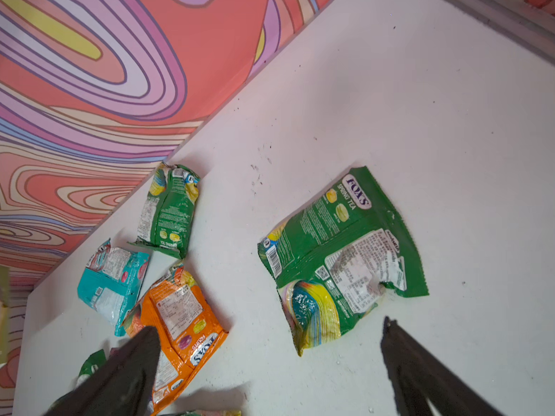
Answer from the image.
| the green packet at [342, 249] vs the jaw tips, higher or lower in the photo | higher |
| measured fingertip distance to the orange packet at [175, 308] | 29.1 cm |
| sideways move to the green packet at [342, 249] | right: 7.2 cm |
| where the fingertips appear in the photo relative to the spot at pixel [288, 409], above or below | above |
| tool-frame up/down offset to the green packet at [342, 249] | down: 5.7 cm |
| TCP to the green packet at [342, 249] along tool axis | 13.0 cm |
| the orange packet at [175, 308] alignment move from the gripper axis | left: 13.5 cm and down: 18.8 cm |
